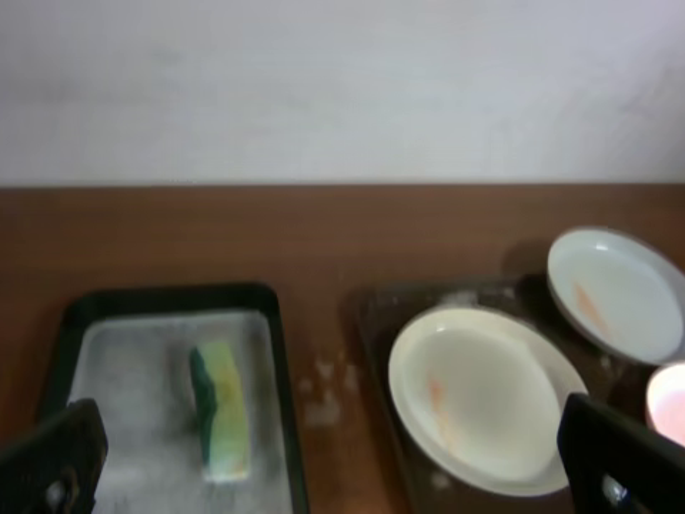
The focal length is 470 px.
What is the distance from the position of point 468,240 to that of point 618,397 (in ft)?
0.81

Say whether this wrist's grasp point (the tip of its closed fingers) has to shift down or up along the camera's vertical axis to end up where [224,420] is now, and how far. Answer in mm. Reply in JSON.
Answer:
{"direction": "down", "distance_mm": 84}

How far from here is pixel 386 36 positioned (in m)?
0.54

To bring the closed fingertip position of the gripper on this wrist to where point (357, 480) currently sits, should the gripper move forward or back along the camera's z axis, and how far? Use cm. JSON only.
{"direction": "forward", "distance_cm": 26.8}

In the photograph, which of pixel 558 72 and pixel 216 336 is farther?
pixel 558 72

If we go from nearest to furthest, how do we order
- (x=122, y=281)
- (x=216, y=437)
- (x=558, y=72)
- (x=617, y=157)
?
(x=216, y=437), (x=122, y=281), (x=558, y=72), (x=617, y=157)

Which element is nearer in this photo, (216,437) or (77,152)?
(216,437)

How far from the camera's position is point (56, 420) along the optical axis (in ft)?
0.27

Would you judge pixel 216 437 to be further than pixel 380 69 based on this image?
No

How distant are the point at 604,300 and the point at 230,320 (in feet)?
1.39

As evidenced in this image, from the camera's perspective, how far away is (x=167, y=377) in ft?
1.31

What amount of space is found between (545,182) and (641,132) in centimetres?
15.9

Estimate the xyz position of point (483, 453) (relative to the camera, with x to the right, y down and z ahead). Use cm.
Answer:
(11.9, 16.6, 39.1)

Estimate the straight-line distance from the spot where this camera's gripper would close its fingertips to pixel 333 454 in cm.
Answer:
30.8

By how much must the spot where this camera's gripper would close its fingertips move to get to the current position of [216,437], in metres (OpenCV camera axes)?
(-0.087, 0.094, 0.231)

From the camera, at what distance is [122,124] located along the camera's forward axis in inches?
21.39

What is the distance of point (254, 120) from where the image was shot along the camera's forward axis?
57.5cm

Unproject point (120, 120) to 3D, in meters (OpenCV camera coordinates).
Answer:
(-0.261, -0.161, 0.539)

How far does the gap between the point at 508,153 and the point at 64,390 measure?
0.63m

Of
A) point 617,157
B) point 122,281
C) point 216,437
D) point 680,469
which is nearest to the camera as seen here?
point 680,469

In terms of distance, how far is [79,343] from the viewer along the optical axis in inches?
16.06

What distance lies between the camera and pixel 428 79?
58.4 cm

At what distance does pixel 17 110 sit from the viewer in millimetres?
507

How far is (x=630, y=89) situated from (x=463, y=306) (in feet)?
1.41

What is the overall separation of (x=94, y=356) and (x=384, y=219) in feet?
1.23

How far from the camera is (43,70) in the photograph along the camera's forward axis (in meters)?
0.48

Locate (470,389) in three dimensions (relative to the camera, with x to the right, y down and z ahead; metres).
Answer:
(0.120, 0.124, 0.435)
